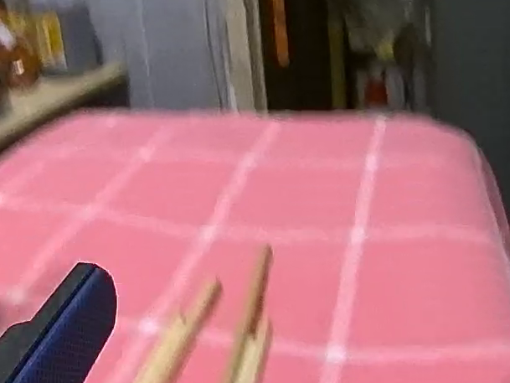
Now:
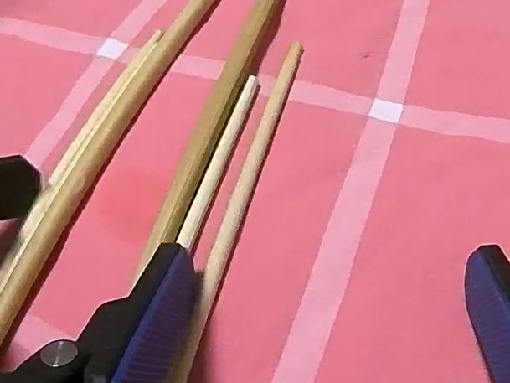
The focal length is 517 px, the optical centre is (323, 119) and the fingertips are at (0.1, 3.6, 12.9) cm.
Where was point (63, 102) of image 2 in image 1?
[120, 357]
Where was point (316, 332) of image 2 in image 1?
out of view
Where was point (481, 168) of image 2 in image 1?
[399, 377]
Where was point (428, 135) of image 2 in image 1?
[364, 362]
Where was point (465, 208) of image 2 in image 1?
out of view
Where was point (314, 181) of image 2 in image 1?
out of view
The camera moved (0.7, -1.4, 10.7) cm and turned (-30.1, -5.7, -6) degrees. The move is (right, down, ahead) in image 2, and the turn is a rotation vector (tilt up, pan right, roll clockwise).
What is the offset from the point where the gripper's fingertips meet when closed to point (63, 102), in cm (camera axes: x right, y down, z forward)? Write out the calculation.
Match in image 1: (120, 357)
Lens distortion: too large to triangulate
Depth ≈ 16.9 cm
Right of the camera ≈ -9.4 cm
Down from the camera ≈ -0.6 cm
Offset = (right, down, depth) - fingertips = (-9.4, -0.6, 16.9) - (0.1, 3.6, 12.9) = (-9.5, -4.2, 4.0) cm
Between the fingers? no
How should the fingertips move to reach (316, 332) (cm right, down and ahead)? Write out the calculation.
Match in image 1: out of view, so can't triangulate
Depth ≈ 11.5 cm
Right of the camera ≈ -0.2 cm
Down from the camera ≈ 5.0 cm
Offset = (right, down, depth) - fingertips = (-0.2, 5.0, 11.5) - (0.1, 3.6, 12.9) = (-0.3, 1.4, -1.4) cm
Between the fingers? yes
